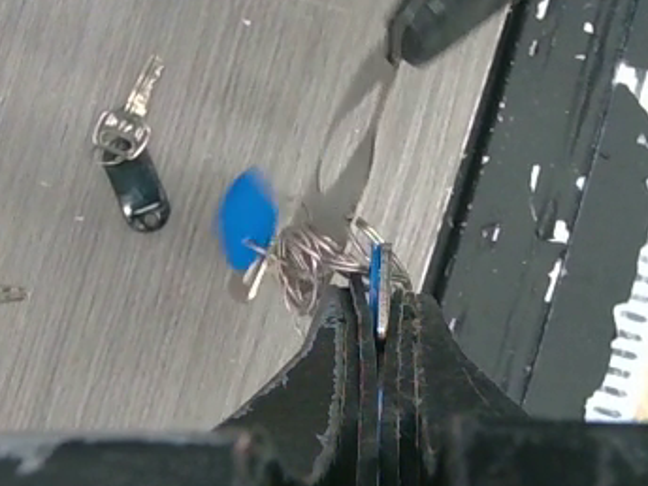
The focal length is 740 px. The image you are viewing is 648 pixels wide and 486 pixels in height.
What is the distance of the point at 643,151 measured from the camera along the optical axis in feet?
1.294

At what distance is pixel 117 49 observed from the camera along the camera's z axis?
0.369 metres

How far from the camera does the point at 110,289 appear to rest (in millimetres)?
375

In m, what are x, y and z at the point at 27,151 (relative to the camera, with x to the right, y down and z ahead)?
(-0.141, -0.044, 0.368)

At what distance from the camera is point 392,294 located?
0.132 metres

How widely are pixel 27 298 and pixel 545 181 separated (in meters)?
0.269

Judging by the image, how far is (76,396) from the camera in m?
0.377

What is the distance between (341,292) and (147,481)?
10.1cm

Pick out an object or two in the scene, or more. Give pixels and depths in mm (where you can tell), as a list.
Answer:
- silvery strip (309, 260)
- blue-headed key (245, 219): 378 mm

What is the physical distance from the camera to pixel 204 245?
1.240 ft

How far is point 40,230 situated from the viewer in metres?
0.370

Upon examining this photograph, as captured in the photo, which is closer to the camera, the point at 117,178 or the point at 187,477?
the point at 187,477

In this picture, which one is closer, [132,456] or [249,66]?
[132,456]

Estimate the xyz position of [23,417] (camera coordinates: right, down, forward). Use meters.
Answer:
(-0.144, 0.084, 0.375)

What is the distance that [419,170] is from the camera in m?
0.386

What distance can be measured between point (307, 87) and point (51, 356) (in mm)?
182

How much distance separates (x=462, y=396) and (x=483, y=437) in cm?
5.4
